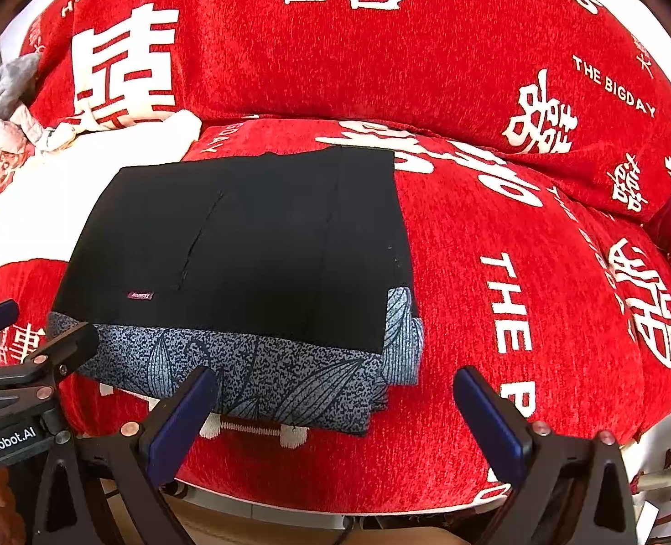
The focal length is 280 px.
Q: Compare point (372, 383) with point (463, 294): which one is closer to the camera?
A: point (372, 383)
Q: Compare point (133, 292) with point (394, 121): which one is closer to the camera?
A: point (133, 292)
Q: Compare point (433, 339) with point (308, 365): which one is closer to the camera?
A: point (308, 365)
